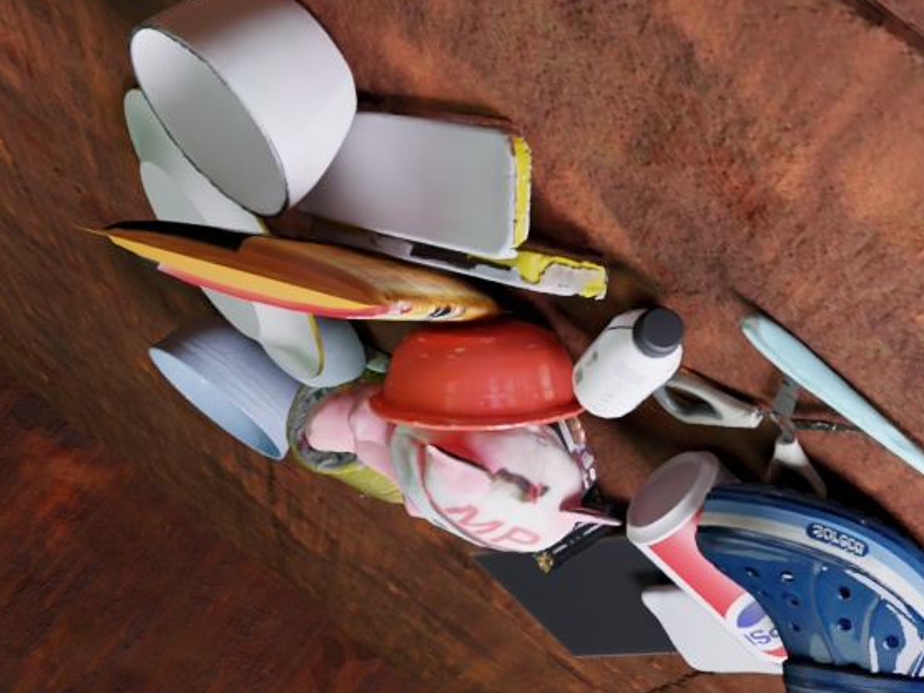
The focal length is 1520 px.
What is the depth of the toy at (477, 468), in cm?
96.5
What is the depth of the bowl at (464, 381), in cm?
88.2
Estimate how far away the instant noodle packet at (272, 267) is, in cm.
82.5
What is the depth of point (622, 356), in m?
0.773
